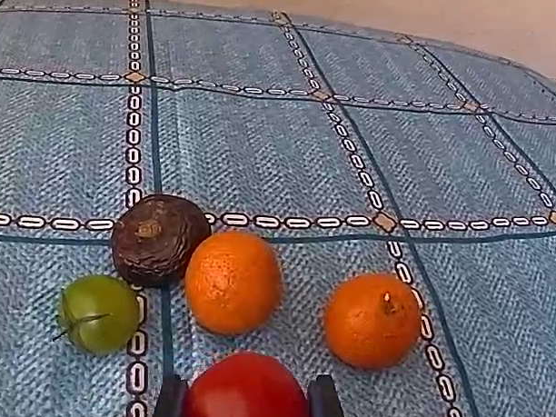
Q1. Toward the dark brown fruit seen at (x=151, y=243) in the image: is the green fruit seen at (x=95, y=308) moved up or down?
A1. Up

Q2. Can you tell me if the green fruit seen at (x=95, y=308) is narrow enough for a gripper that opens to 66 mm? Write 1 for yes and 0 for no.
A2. 1

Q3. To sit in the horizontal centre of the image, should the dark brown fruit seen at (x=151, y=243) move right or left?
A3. Right

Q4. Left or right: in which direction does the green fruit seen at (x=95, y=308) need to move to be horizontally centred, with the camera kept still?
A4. Right

